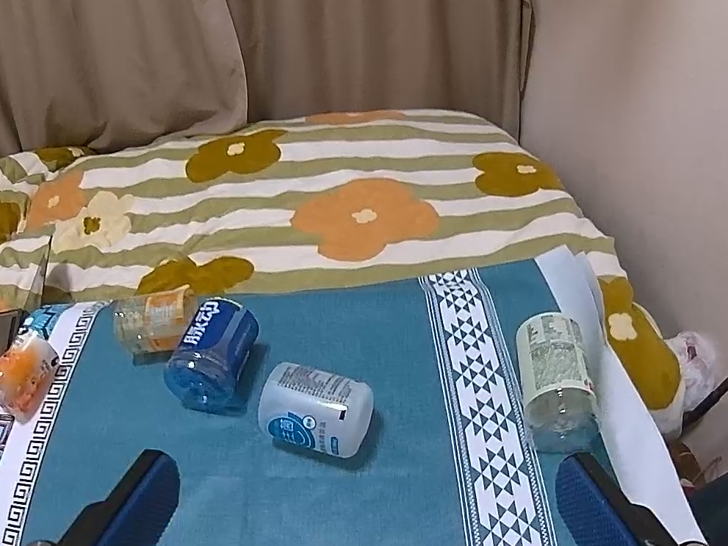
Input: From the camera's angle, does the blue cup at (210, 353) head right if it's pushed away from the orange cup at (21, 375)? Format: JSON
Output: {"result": "yes"}
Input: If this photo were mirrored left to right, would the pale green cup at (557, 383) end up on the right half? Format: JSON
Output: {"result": "no"}
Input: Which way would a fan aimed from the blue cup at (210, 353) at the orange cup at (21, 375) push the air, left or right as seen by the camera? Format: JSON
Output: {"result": "left"}
